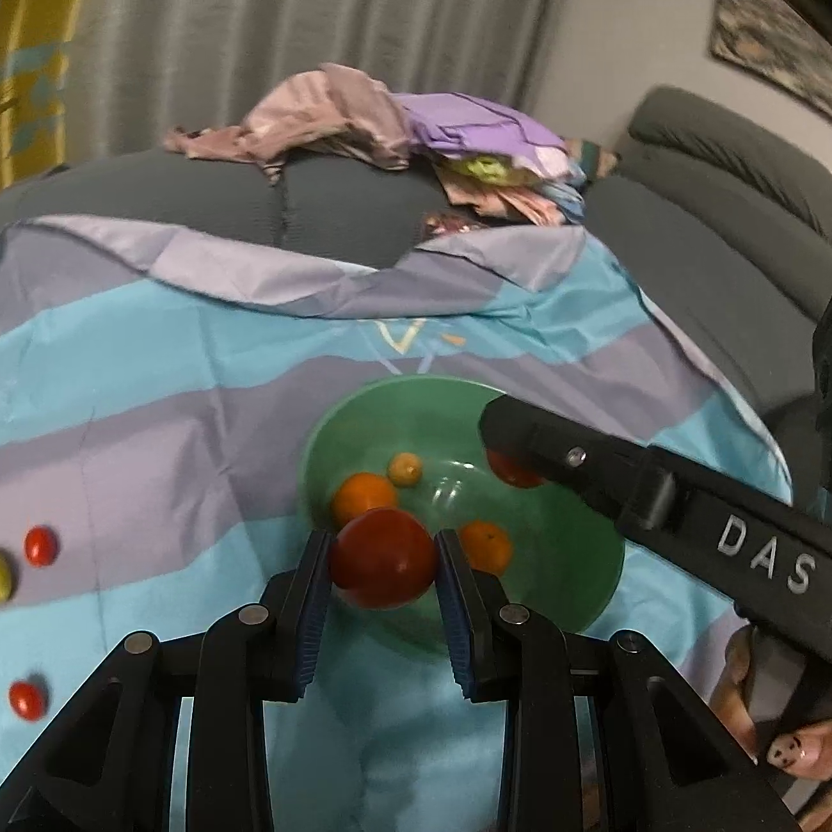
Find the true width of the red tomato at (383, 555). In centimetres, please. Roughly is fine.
3 centimetres

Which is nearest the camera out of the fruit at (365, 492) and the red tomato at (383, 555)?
The red tomato

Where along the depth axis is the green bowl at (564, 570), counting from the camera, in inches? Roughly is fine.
10 inches

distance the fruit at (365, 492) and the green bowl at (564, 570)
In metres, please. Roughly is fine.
0.15 metres

